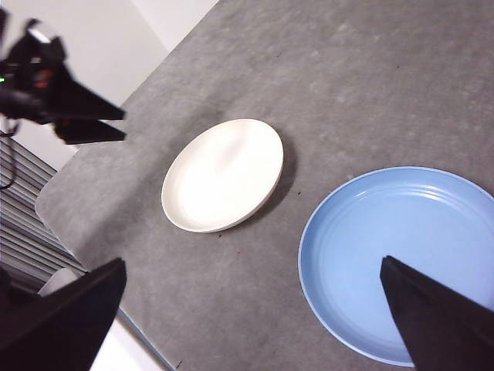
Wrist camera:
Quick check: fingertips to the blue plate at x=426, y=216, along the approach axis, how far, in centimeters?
Approx. 21.8 centimeters.
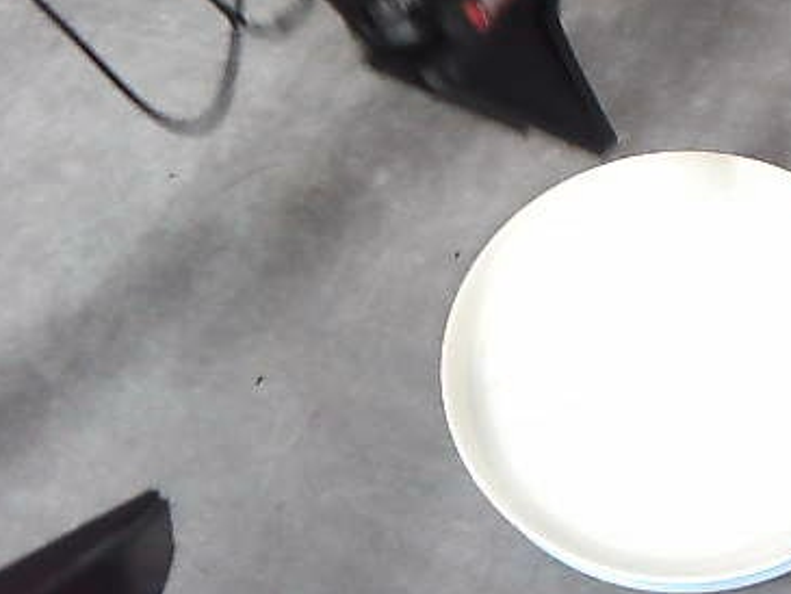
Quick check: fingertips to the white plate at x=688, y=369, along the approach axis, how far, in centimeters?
Approx. 29.0 centimeters.
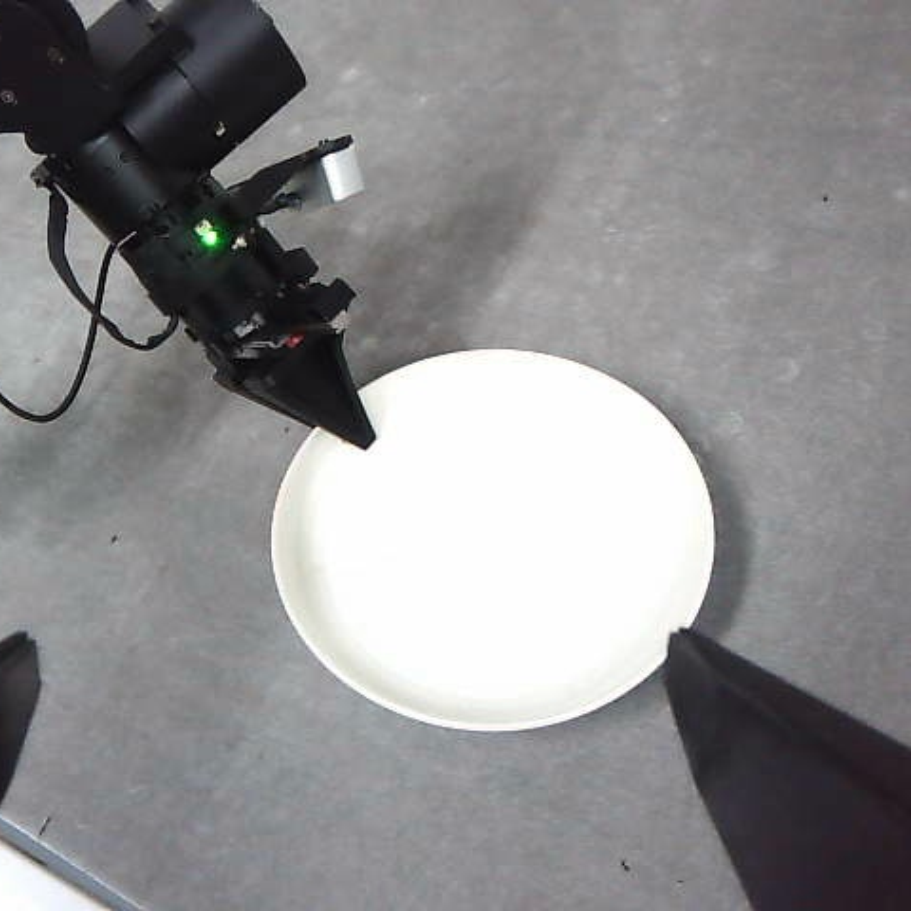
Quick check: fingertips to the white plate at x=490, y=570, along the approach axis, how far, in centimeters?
Approx. 27.1 centimeters.
